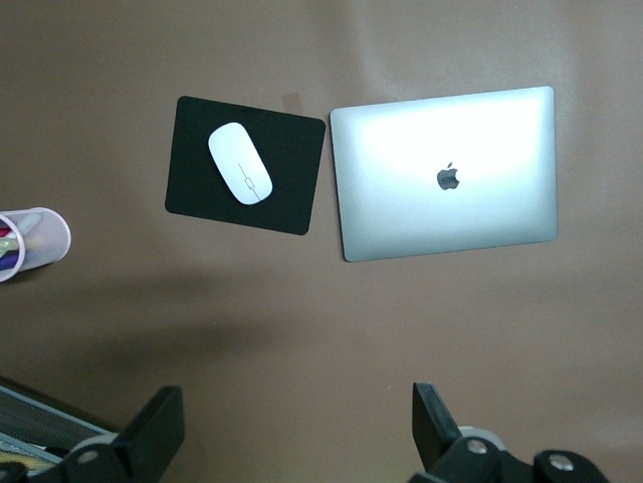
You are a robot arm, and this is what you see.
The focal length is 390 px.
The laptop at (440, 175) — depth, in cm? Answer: It's about 53.6 cm away.
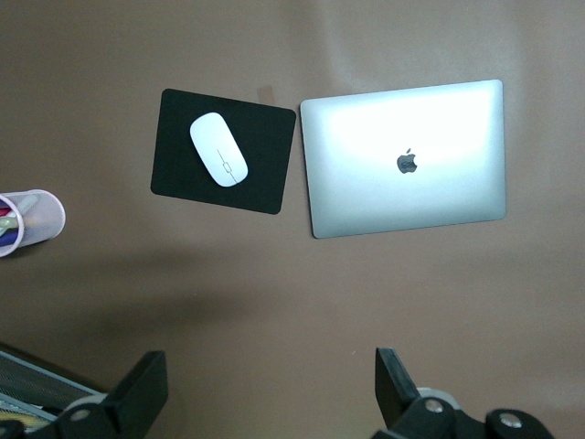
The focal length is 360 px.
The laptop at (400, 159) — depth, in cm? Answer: It's about 53.8 cm away.
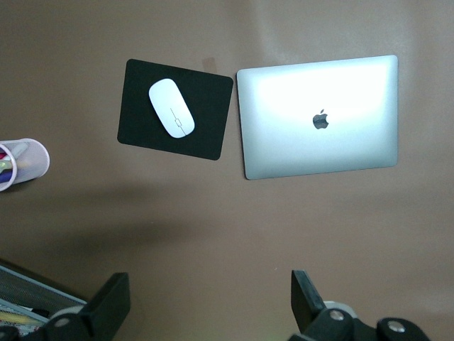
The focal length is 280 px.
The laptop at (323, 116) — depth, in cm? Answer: It's about 52.8 cm away.
